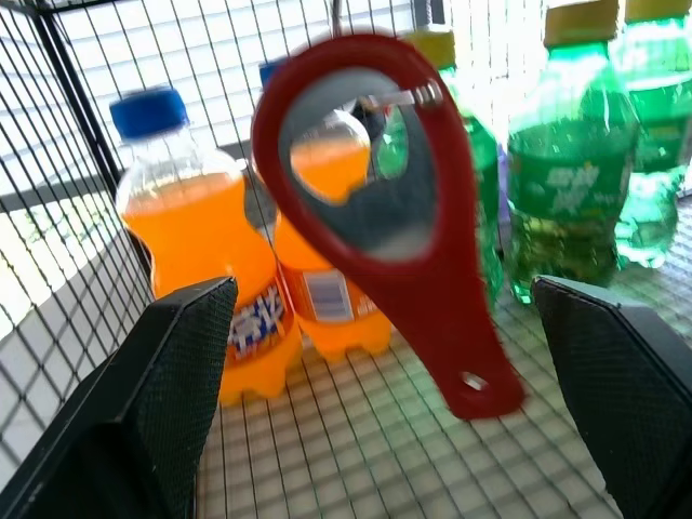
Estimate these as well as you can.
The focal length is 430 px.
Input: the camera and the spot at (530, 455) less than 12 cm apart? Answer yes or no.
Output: no
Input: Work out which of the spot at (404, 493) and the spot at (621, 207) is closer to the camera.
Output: the spot at (404, 493)
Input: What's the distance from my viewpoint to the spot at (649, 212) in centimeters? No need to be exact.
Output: around 25 cm
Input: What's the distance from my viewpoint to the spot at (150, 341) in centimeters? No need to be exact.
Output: around 7 cm
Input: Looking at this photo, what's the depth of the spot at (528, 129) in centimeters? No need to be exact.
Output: around 21 cm
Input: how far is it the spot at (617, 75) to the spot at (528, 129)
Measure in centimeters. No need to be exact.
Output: around 5 cm
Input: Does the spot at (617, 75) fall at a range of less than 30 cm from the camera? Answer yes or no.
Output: yes
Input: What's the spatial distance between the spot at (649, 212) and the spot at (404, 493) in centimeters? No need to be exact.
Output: around 22 cm
